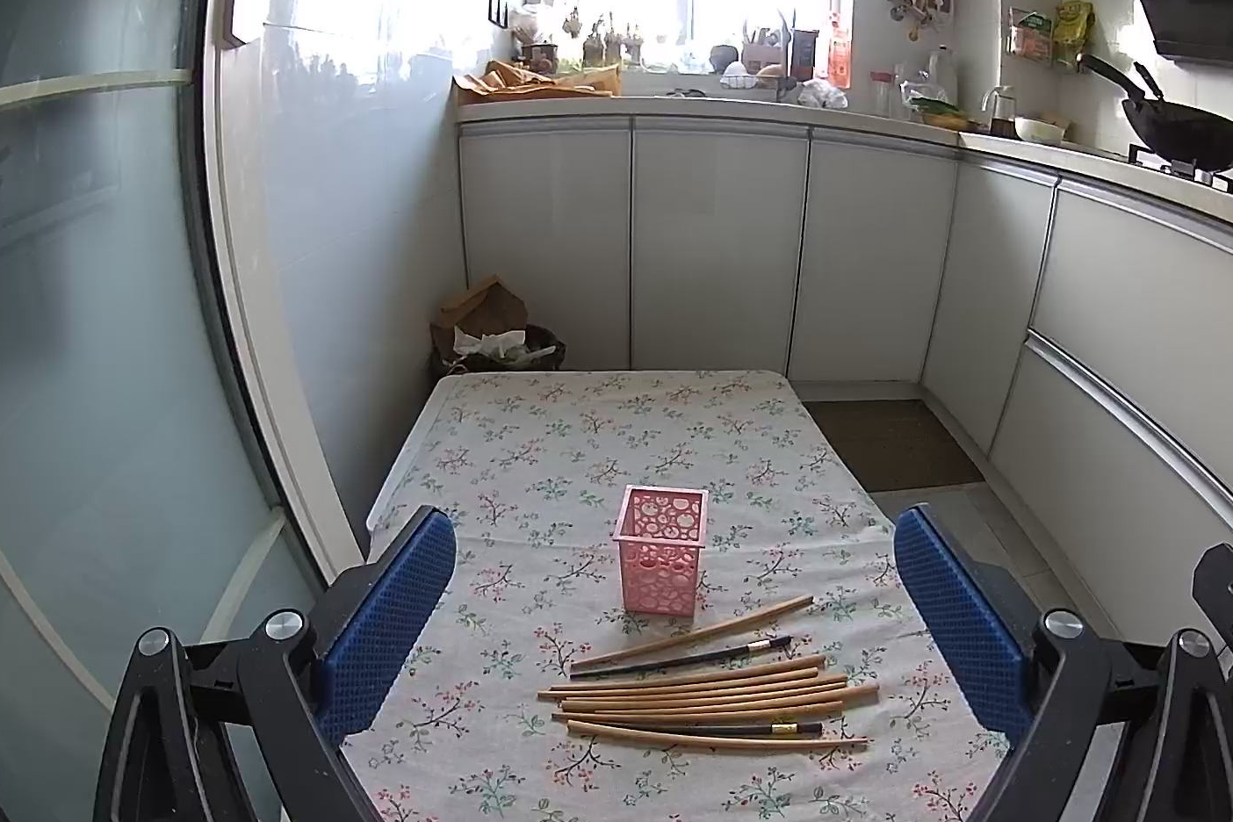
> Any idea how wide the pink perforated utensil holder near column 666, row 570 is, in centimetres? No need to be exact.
I'd put it at 6 cm.
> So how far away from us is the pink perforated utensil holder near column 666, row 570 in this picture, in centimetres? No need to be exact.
42 cm or so.
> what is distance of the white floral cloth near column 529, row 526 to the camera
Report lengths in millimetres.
532 mm from the camera.
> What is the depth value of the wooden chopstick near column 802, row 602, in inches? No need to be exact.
Roughly 18 in from the viewpoint.
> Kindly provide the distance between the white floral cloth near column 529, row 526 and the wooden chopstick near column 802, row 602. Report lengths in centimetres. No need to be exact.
That's roughly 28 cm.
